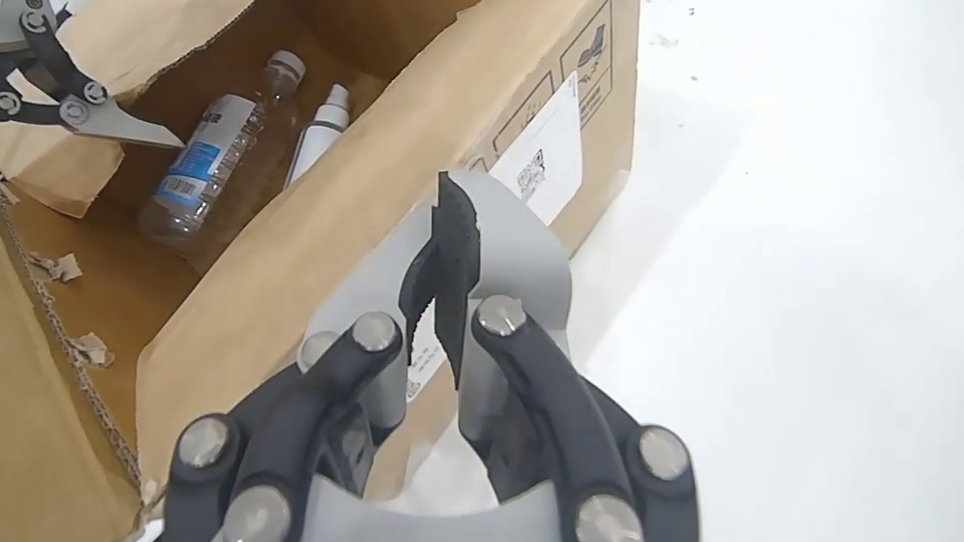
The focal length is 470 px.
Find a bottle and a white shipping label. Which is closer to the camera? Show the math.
Bottle: pixel (213, 185), depth ≈ 32.2 cm
White shipping label: pixel (540, 167), depth ≈ 18.4 cm
Comparison: 18.4 < 32.2
Closer: white shipping label
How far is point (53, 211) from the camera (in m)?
0.252
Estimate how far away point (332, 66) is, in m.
0.385
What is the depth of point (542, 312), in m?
0.091
